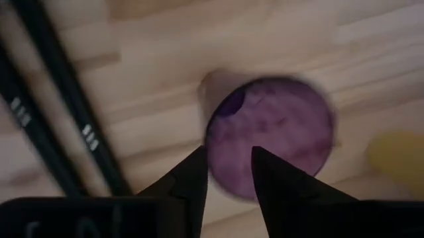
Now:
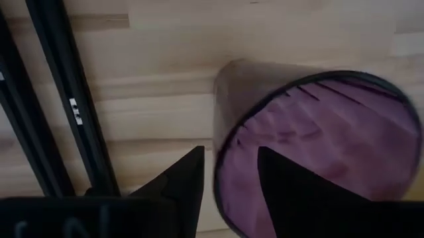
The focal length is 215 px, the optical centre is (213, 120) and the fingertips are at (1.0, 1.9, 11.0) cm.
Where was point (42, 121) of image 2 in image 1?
[63, 152]
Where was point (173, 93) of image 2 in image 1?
[166, 108]
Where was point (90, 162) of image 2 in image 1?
[107, 179]
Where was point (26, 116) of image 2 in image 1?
[49, 150]
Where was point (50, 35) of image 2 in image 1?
[61, 80]
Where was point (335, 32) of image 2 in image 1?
[288, 35]
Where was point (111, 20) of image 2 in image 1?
[105, 58]
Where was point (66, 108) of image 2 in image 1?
[80, 138]
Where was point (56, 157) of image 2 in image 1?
[78, 179]
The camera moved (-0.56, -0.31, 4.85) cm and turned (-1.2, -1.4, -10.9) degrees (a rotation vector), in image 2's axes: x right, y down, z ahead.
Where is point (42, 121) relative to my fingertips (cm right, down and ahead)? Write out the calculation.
In image 1: (63, 152)
Lens distortion: small
Corrected for the turn = (63, 152) rotated by (1.2, 1.4, 10.9) degrees = (68, 119)
Parallax in x = 68 - 42 = 26 px
Pixels from centre = 68 - 213 = -145 px
Depth = (focal length * move right - pixels from centre * move ahead) / parallax = (215 * (-0.56) - (-145) * 4.85) / 26 = (-120.4 - (-703.25)) / 26 = 582.85 / 26 = 22.4 cm
Right of the camera: about -18.0 cm
Down from the camera: about 0.0 cm
Offset = (right, down, depth) - fingertips = (-18.0, 0.0, 22.4) - (1.0, 1.9, 11.0) = (-19.0, -1.9, 11.4) cm
Between the fingers? no
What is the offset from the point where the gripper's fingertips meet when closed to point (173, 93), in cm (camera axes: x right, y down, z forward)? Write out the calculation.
In image 1: (166, 108)
Lens distortion: small
Corrected for the turn = (166, 108) rotated by (1.2, 1.4, 10.9) degrees = (175, 95)
Parallax in x = 175 - 173 = 2 px, too small to triangulate
Estimated depth: about 24.0 cm
Right of the camera = (x - centre x) * depth / focal length = (173 - 213) * 24.0 / 215 = -4.5 cm
Down from the camera = (y - centre y) * depth / focal length = (93 - 120) * 24.0 / 215 = -3.0 cm
Offset = (right, down, depth) - fingertips = (-4.5, -3.0, 24.0) - (1.0, 1.9, 11.0) = (-5.5, -4.9, 13.0) cm
Between the fingers? no
